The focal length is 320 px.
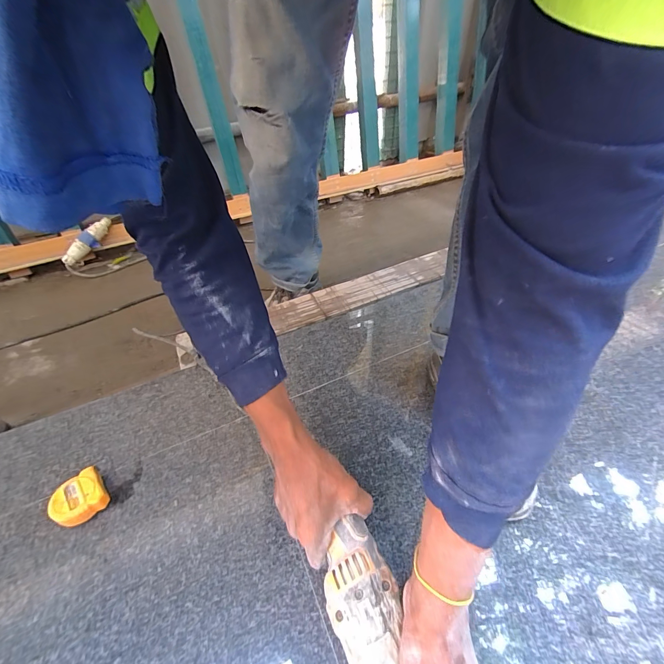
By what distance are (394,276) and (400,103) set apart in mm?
996

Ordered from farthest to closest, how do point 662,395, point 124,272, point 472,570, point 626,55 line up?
point 124,272, point 662,395, point 472,570, point 626,55

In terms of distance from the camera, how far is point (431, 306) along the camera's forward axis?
0.69m

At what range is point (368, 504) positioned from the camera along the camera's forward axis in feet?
1.14

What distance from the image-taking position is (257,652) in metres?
0.32

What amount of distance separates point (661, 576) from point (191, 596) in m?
0.52

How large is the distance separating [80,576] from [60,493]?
103 mm

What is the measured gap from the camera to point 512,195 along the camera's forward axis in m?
0.15

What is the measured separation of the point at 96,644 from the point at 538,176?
548 mm

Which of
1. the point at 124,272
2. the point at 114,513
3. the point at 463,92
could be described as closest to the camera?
the point at 114,513

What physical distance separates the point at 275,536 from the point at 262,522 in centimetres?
2.5

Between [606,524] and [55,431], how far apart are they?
786 millimetres

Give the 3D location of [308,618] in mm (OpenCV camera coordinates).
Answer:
(-25, 304, 341)

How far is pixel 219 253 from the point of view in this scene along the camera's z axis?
31.0 cm

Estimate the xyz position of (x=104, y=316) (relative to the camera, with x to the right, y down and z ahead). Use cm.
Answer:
(-68.5, -4.6, 96.7)

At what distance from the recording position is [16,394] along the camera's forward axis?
2.509 feet

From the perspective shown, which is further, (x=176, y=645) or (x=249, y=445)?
(x=249, y=445)

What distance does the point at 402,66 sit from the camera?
49.93 inches

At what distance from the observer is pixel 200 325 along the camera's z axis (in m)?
0.31

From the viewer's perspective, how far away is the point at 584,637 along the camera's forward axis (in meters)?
0.32

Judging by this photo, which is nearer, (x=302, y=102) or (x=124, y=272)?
(x=302, y=102)

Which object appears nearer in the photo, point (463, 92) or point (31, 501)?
point (31, 501)

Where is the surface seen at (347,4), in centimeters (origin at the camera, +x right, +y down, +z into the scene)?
(2.0, -41.8, 41.1)
